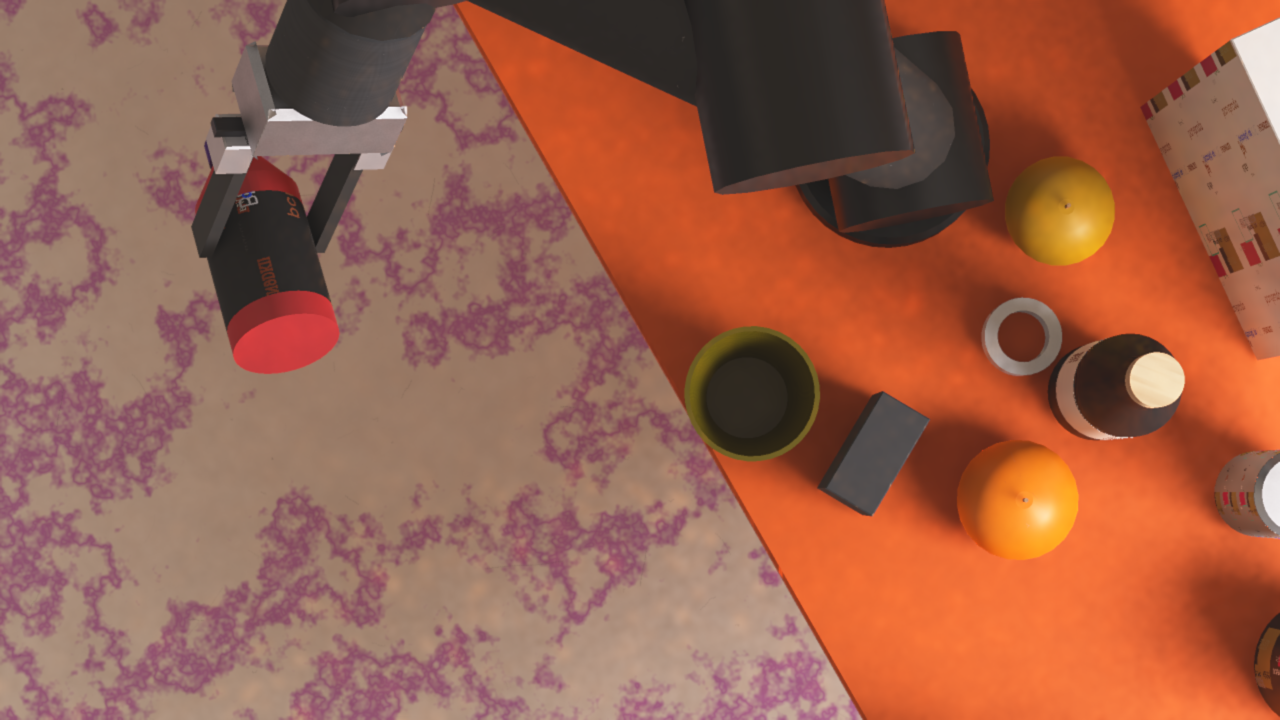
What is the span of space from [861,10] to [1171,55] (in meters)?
0.610

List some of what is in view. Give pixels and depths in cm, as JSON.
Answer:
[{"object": "cup", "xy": [752, 393], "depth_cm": 196.4}, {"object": "box", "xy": [873, 453], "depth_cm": 188.1}]

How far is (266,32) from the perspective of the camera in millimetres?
2886

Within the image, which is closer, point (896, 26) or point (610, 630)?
point (896, 26)

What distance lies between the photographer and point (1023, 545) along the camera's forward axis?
1.907 metres

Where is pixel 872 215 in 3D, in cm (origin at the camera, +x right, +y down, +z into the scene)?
(13.5, -8.4, 183.7)

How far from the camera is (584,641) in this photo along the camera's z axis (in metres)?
2.864

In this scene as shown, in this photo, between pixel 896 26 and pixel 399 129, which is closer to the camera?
pixel 399 129

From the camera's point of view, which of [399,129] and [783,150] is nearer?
[783,150]

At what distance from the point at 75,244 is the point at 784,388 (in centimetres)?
110.1

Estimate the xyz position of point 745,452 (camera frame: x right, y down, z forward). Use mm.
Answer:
(63, 55, 1893)

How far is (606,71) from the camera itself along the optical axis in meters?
1.976

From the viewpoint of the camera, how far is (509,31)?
197.7cm

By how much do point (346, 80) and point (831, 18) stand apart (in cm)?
30.3

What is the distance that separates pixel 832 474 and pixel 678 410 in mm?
989

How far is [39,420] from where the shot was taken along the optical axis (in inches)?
113.05

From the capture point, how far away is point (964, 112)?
1849mm

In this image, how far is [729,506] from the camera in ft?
9.415
